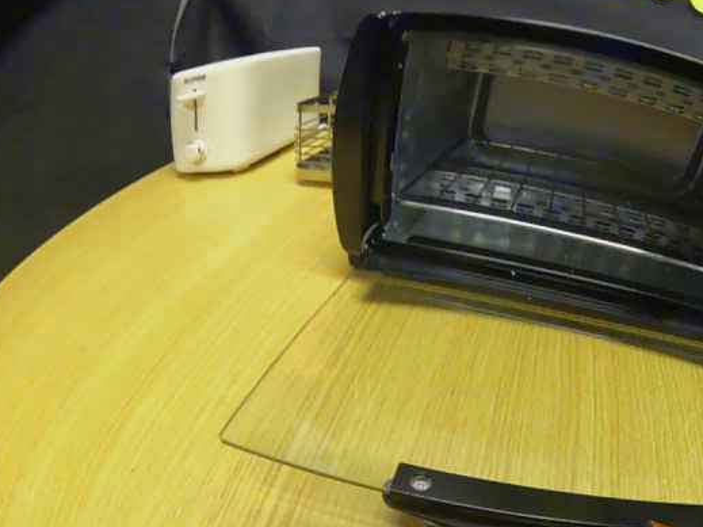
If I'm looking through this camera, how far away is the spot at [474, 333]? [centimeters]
24
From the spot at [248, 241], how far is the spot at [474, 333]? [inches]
9
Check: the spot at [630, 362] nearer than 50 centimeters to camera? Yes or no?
yes
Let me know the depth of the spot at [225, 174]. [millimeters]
521
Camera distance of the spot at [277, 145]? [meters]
0.55
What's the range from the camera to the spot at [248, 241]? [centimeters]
37
